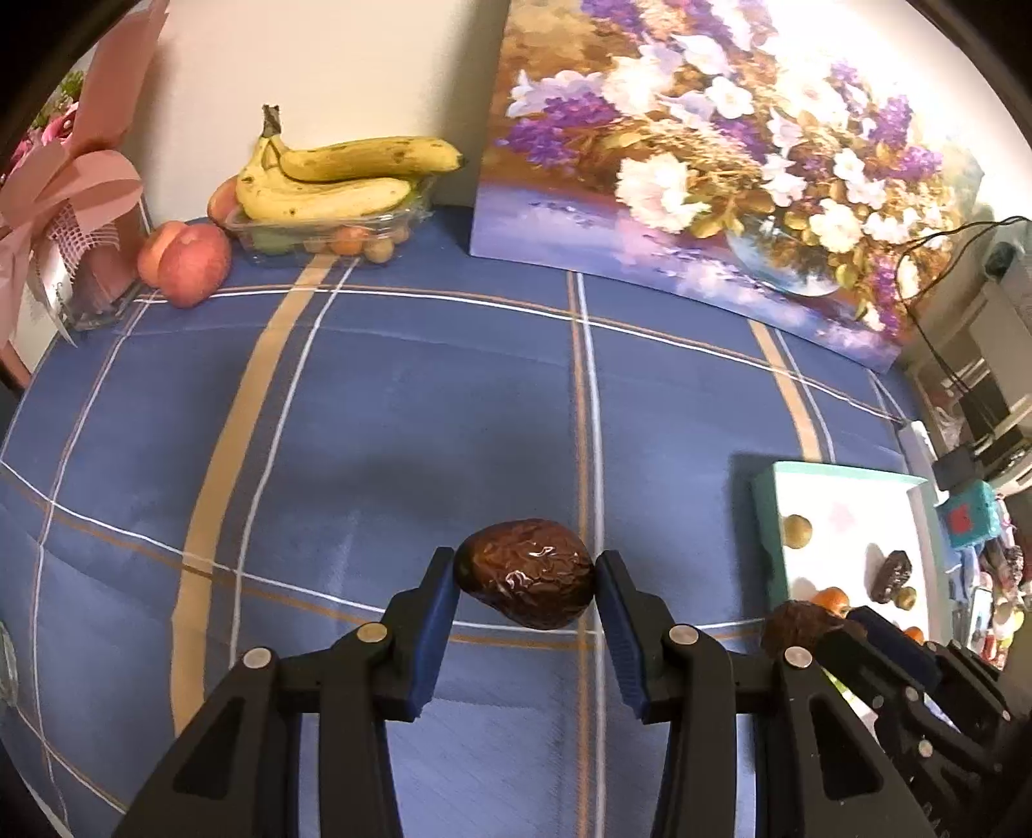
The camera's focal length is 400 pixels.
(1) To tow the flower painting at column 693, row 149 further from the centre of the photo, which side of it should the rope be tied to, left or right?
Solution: right
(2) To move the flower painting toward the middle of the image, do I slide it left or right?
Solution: left
